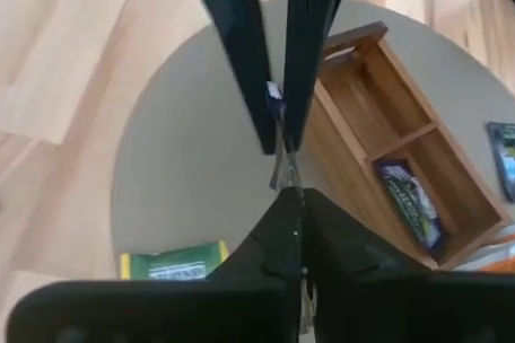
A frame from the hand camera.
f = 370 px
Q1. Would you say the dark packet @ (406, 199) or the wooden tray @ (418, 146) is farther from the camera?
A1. The wooden tray is further away.

